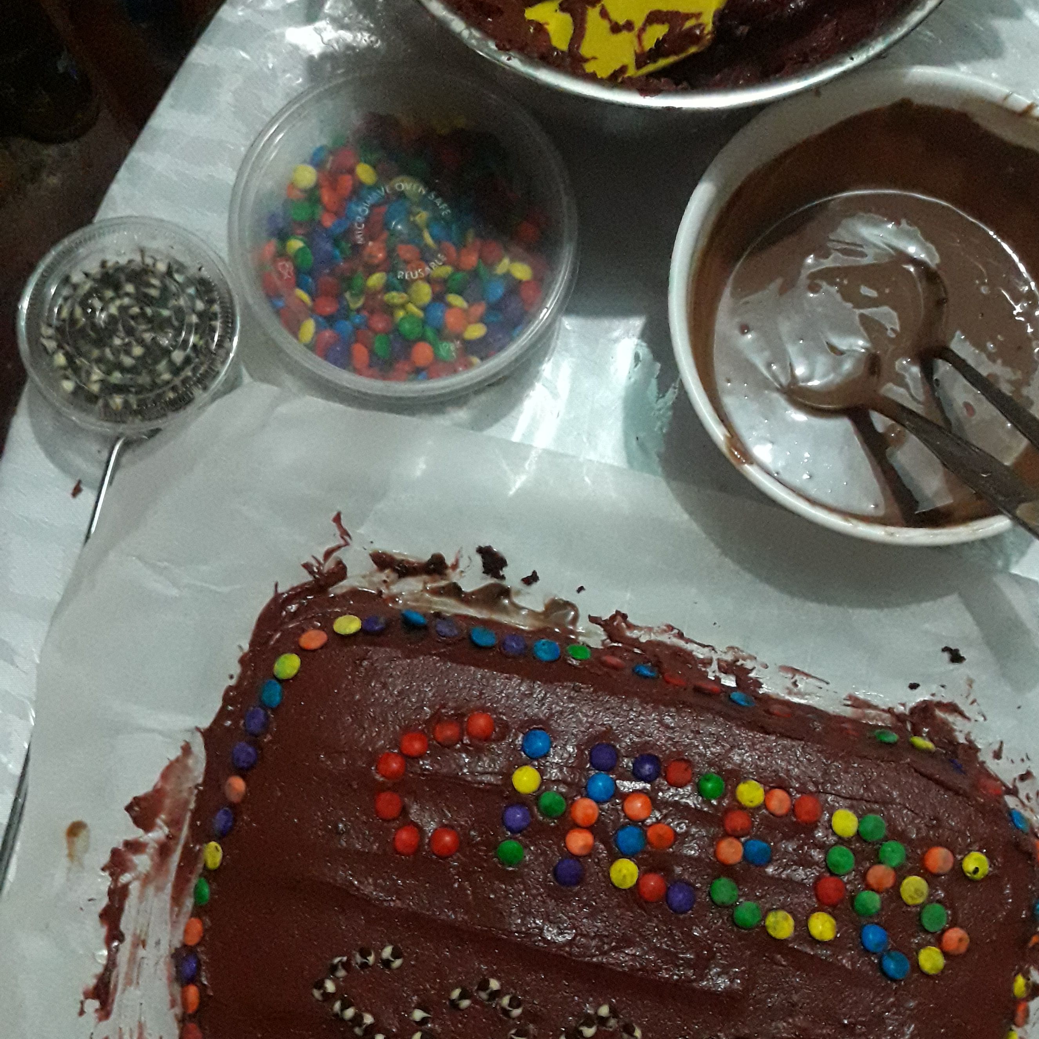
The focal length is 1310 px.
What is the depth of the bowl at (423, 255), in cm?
46.8
